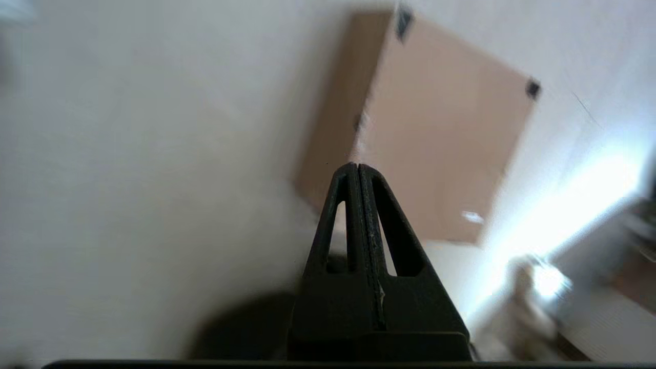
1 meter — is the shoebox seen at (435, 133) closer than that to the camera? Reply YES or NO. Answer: YES
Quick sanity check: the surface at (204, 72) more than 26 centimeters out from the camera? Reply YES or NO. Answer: YES
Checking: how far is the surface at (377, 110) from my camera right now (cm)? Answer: ~45.2 centimeters
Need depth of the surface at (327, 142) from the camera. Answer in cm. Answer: ~52.2 centimeters
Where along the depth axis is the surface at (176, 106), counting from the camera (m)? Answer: ~0.476 meters
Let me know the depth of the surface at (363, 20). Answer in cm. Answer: ~47.4 centimeters
